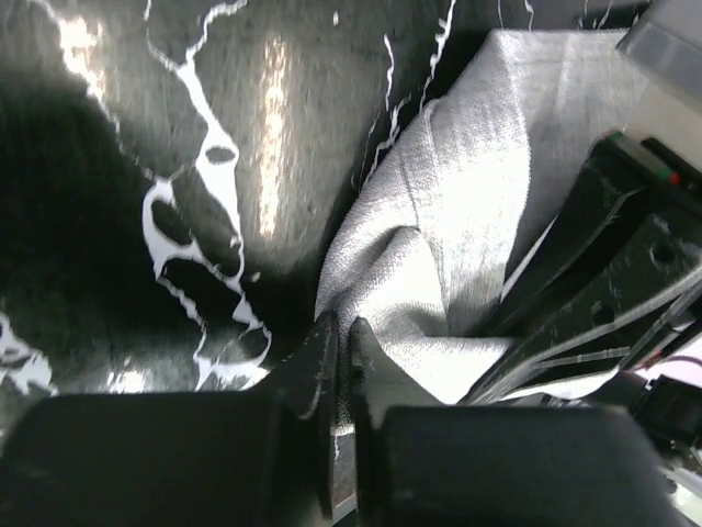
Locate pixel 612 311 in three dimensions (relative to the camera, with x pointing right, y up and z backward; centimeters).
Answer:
(9.8, -1.7, -16.0)

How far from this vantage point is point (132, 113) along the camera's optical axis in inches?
3.31

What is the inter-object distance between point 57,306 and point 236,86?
0.203 ft

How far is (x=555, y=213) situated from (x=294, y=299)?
12.6 centimetres

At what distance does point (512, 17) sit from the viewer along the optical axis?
14.8 centimetres

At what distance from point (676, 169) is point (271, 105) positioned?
0.15 m

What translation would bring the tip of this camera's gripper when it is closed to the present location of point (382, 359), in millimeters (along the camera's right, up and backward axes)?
(9, -3, 45)

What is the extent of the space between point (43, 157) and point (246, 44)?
0.05 m

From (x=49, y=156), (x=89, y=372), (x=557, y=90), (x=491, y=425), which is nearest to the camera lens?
(x=491, y=425)

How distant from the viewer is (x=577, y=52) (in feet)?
0.60

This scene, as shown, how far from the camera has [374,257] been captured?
14.0 centimetres

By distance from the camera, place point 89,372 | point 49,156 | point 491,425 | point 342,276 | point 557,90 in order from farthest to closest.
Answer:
point 557,90 → point 342,276 → point 89,372 → point 49,156 → point 491,425

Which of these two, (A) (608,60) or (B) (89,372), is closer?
(B) (89,372)

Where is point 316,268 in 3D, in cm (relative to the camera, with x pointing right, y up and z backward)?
(-1.2, 0.0, -13.9)

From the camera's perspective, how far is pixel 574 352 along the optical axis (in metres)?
0.19

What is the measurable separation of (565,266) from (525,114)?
0.212 feet

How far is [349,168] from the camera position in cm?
12.9

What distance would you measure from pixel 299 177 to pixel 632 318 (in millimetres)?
135

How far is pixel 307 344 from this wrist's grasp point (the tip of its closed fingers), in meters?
0.04

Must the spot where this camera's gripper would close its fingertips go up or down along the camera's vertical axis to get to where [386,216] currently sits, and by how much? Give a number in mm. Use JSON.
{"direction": "up", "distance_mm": 35}

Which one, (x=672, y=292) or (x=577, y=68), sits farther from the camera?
(x=577, y=68)

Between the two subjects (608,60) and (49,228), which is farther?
(608,60)

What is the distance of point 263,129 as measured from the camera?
105 mm

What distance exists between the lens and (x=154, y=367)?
4.51 inches

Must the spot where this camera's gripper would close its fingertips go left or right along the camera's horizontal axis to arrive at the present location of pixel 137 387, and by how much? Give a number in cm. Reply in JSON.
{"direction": "left", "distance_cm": 5.6}

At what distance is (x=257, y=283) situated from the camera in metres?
0.12

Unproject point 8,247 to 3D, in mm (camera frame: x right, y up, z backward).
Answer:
(-65, 4, -80)
